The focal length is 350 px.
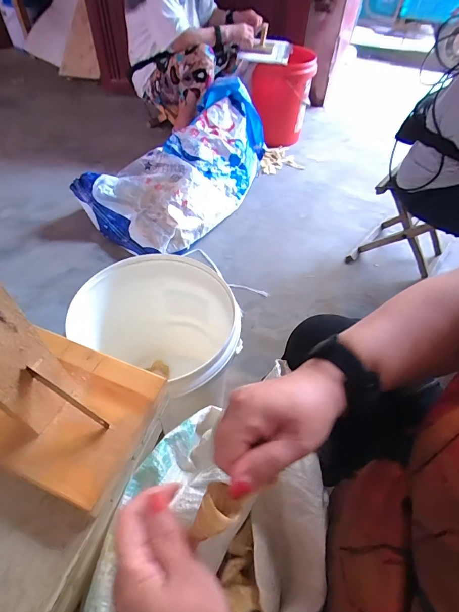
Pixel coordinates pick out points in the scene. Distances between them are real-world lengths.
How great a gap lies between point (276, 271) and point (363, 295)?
292mm

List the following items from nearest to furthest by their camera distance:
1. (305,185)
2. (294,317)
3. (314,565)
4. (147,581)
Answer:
(147,581) < (314,565) < (294,317) < (305,185)

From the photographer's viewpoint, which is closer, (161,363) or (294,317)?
(161,363)

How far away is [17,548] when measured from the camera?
30.6cm

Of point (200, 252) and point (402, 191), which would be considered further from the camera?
point (200, 252)

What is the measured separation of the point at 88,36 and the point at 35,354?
241.5 cm

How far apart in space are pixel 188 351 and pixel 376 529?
0.664m

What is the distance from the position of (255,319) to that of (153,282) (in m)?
0.387

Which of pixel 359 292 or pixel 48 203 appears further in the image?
pixel 48 203

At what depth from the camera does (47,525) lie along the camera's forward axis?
0.315 meters

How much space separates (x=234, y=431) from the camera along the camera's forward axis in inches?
9.64

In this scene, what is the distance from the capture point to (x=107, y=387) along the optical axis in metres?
0.372

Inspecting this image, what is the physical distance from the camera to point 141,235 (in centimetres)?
116.0

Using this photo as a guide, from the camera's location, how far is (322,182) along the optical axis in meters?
1.609

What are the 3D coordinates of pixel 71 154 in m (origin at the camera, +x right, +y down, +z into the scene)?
(-0.734, -0.704, 1.607)

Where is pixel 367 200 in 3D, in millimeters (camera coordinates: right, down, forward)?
(591, -452, 1487)

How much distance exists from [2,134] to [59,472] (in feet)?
6.898

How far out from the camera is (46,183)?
4.619 feet

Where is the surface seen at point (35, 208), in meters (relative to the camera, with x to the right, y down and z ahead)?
(-0.733, -0.368, 1.311)

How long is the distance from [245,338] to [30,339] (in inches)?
28.90

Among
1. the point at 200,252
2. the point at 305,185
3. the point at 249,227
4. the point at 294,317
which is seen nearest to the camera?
the point at 294,317

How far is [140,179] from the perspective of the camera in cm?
122.8

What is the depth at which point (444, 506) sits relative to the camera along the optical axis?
7.93 inches
